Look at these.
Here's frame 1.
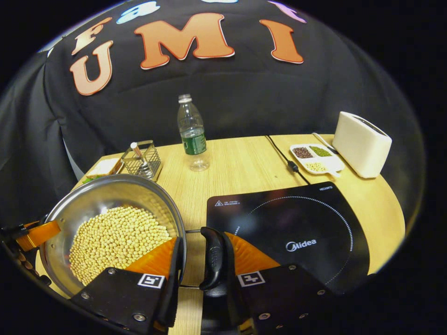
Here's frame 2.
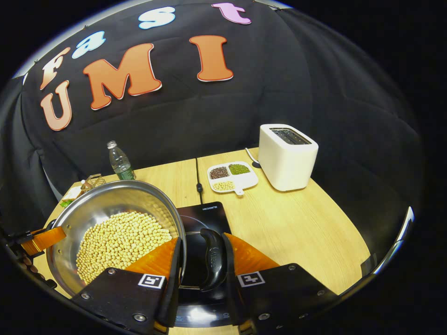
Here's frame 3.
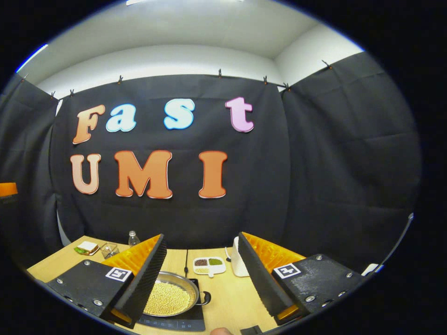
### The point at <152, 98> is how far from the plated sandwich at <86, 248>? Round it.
Around 116cm, point to point.

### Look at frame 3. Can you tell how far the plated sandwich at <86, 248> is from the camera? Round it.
43cm from the camera.

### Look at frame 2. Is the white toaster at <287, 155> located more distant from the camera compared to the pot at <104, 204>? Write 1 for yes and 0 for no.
1

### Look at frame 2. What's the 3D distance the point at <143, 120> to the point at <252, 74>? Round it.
Approximately 57cm.

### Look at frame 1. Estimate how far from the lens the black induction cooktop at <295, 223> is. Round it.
I'd say 19cm.

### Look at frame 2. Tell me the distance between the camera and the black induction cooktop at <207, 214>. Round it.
The depth is 31cm.

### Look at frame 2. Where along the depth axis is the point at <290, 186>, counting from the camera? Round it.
Maybe 39cm.

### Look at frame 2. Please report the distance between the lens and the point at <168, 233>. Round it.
About 19cm.

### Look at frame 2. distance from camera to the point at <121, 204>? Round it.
Maybe 22cm.

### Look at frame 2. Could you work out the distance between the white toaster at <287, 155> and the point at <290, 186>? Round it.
About 11cm, straight-line.

